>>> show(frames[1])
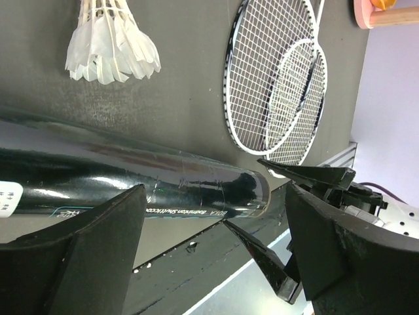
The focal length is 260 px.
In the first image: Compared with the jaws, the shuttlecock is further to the left in the image.
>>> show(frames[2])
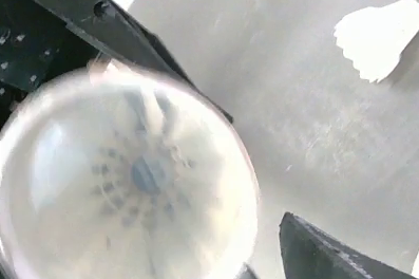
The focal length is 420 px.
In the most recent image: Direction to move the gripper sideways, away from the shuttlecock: left.
